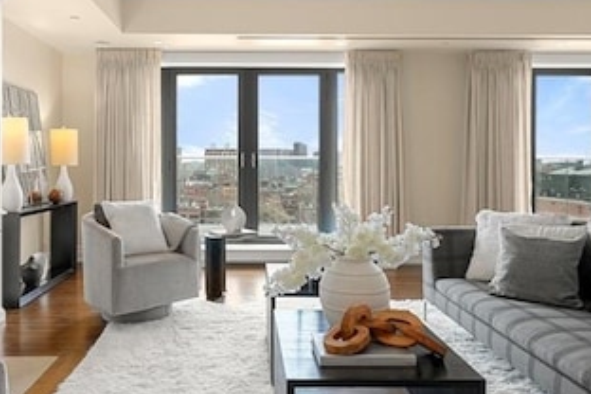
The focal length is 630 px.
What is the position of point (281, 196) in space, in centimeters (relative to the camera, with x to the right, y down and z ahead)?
(-16, -2, 669)

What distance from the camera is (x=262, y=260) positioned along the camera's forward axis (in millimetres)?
6622

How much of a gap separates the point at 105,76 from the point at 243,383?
13.2 feet

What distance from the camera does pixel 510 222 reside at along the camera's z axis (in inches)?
149

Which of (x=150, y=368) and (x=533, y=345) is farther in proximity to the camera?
(x=150, y=368)

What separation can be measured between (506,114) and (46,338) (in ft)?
15.9

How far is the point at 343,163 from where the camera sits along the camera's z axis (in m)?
6.51

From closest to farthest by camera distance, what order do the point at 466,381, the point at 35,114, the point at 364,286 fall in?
1. the point at 466,381
2. the point at 364,286
3. the point at 35,114

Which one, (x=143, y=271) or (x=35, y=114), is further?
(x=35, y=114)

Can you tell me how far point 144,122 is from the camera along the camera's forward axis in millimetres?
6153

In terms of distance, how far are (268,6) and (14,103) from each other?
2.28 m

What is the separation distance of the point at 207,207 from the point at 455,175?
8.56 feet

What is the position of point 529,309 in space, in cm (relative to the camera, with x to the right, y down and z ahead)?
(111, 53, 314)

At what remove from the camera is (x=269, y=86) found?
6591 millimetres

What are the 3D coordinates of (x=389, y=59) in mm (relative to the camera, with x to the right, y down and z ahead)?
(926, -1382, 6362)

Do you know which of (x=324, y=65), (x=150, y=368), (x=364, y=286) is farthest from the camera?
(x=324, y=65)

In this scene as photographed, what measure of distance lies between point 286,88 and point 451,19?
6.01ft

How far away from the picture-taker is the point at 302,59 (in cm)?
643

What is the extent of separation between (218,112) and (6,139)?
8.42 ft

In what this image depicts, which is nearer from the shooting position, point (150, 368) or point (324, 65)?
point (150, 368)

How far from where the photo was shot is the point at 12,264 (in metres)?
4.45

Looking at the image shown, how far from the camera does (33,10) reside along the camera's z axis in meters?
4.68

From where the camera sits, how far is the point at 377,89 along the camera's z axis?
6394 mm
